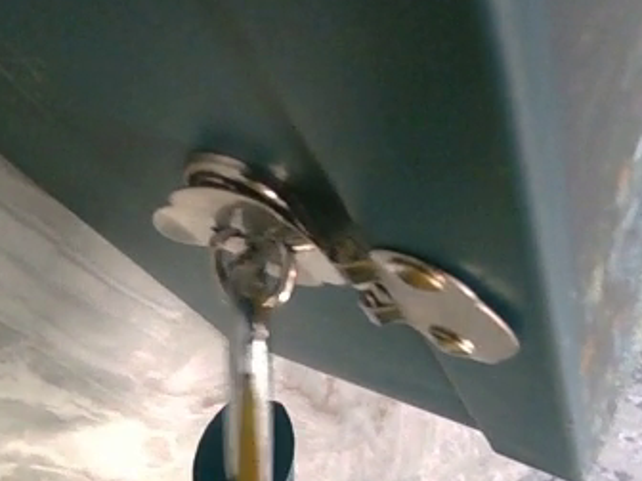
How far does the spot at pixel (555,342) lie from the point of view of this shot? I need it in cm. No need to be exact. The estimated depth of the spot at pixel (555,342) from the camera is 7 cm.
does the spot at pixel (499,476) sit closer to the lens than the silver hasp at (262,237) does no
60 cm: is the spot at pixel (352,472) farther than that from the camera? no
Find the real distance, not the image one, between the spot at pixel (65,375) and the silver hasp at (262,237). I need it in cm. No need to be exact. In the real scene, the spot at pixel (65,375) and the silver hasp at (262,237) are separated by 6 cm, point to point.
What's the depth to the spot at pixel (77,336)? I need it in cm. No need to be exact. From the viewpoint of this photo, the spot at pixel (77,336) is 12 cm away.
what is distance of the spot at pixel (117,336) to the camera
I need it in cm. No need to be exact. The spot at pixel (117,336) sits 13 cm from the camera.
